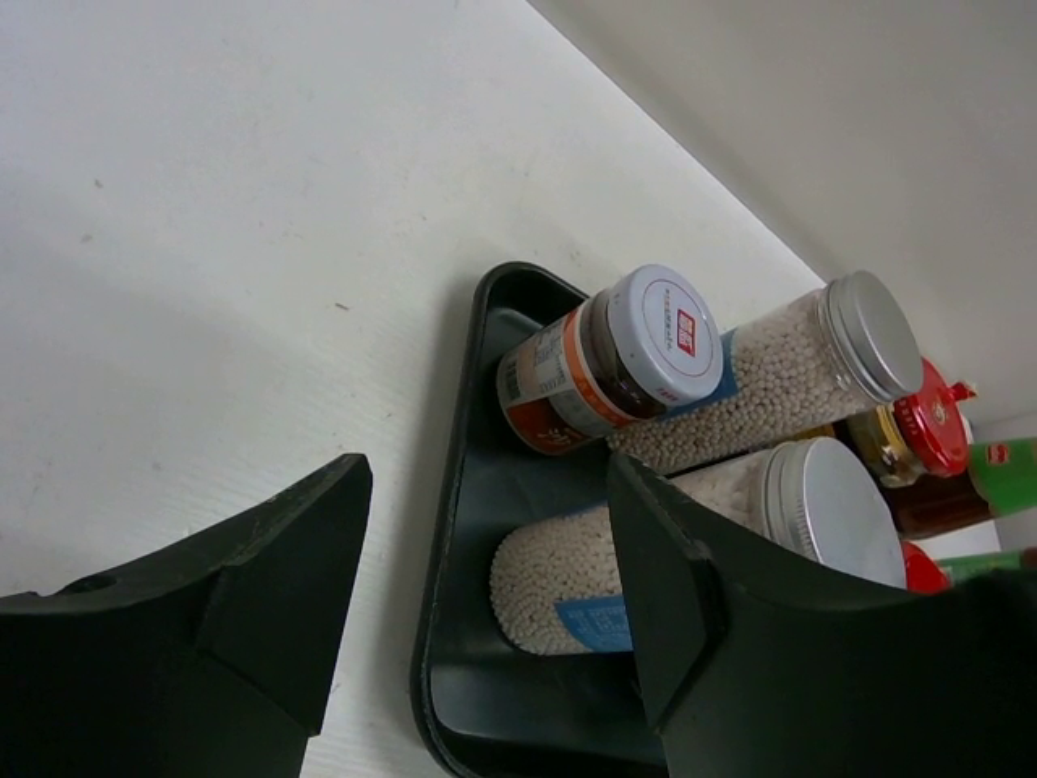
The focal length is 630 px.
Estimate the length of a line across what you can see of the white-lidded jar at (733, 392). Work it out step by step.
Actual size: about 15.2 cm
Edge pixels: (610, 442), (908, 322)
Size in pixels = sqrt((908 - 610)^2 + (442 - 322)^2) = 321 px
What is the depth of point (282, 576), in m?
0.09
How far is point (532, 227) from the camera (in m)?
0.39
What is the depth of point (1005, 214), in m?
0.58
